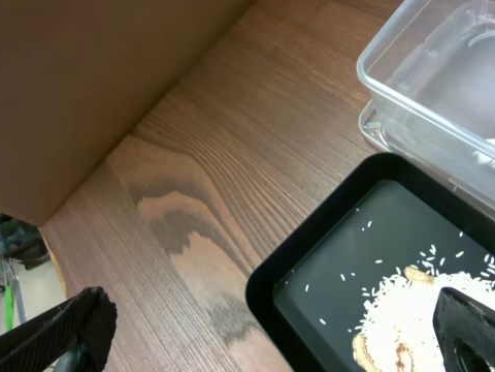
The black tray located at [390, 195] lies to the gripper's right.
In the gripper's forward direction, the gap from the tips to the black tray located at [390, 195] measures 212 mm.
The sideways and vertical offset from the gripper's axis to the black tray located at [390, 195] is 110 mm to the right and 76 mm down.
